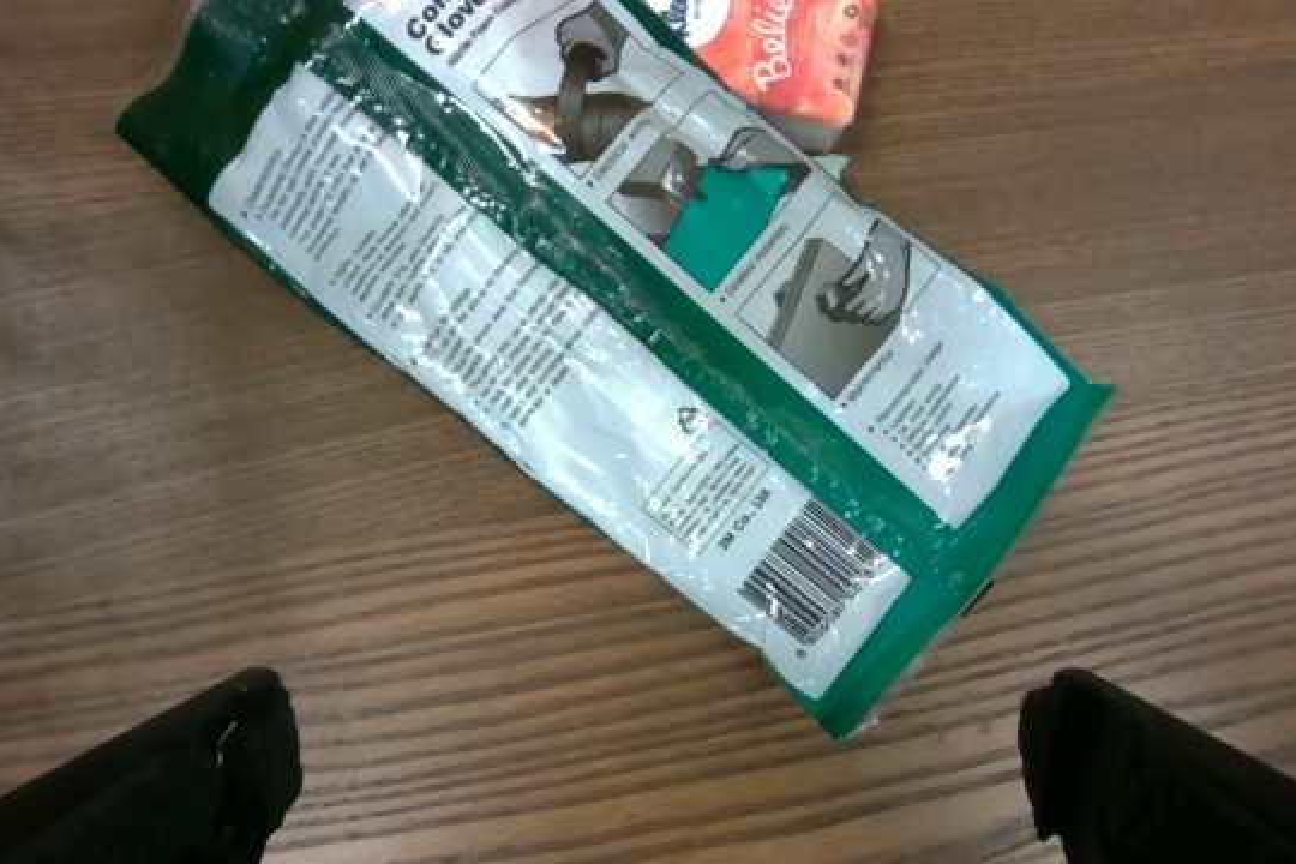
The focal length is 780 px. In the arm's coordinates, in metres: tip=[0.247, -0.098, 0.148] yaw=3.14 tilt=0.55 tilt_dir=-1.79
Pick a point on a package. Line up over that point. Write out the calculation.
Package: pixel (795, 406)
Going straight down, the gripper lands at: (603, 573)
Gap right in the picture ~ 0.053 m
Gap up in the picture ~ 0.051 m
Picture right, in the arm's axes = (cos(yaw), sin(yaw)) = (cos(3.14), sin(3.14)) = (-1.000, 0.002)
Picture up, in the arm's axes = (-sin(yaw), cos(yaw)) = (-0.002, -1.000)
Move = gap right * picture right + gap up * picture up = 0.053 * (-1.000, 0.002) + 0.051 * (-0.002, -1.000) = (-0.053, -0.051) m
Goal = tip + move = (0.247, -0.098) + (-0.053, -0.051) = (0.194, -0.149) m
Distance to move = sqrt((-0.053)**2 + (-0.051)**2) = 0.074 m
Lined up before the move (within 0.02 m)? 0.074 >= 0.02, so no
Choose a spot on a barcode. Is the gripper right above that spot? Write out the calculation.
Barcode: pixel (817, 567)
Going straight down, the gripper lands at: (603, 573)
Gap right in the picture ~ 0.062 m
Gap up in the picture ~ 0.004 m
Picture right, in the arm's axes = (cos(yaw), sin(yaw)) = (cos(3.14), sin(3.14)) = (-1.000, 0.002)
Picture up, in the arm's axes = (-sin(yaw), cos(yaw)) = (-0.002, -1.000)
Move = gap right * picture right + gap up * picture up = 0.062 * (-1.000, 0.002) + 0.004 * (-0.002, -1.000) = (-0.062, -0.004) m
Goal = tip + move = (0.247, -0.098) + (-0.062, -0.004) = (0.185, -0.102) m
Distance to move = sqrt((-0.062)**2 + (-0.004)**2) = 0.062 m
Lined up (within 0.02 m)? 0.062 >= 0.02, so no
